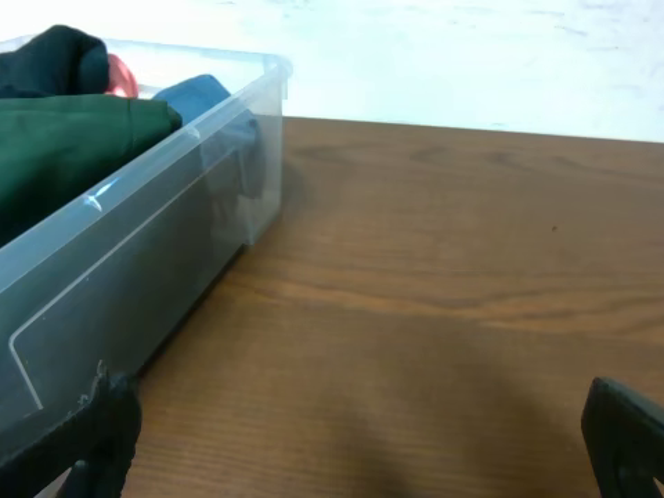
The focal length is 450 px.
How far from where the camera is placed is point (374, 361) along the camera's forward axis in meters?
0.294

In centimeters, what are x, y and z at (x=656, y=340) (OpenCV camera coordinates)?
(22.5, 6.4, 29.4)

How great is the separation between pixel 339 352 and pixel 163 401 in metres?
0.112

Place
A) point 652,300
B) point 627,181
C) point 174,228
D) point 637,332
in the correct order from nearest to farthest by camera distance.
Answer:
point 174,228
point 637,332
point 652,300
point 627,181

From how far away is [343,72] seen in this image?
0.576m

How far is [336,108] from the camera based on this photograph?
1.990 ft

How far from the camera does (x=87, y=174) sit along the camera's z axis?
0.248m

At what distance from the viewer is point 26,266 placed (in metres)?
0.182

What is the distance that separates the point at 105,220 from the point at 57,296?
4.0 cm

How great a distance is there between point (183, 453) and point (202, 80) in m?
0.287

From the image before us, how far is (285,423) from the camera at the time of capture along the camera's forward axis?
0.262m

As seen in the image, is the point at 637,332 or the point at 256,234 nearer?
the point at 637,332

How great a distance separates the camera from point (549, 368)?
282 millimetres

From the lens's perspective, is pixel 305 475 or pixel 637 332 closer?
pixel 305 475

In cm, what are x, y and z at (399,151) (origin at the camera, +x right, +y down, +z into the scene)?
(8.1, -11.6, 53.2)

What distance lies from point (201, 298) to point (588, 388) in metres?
0.275

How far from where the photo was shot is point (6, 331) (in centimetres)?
18.5
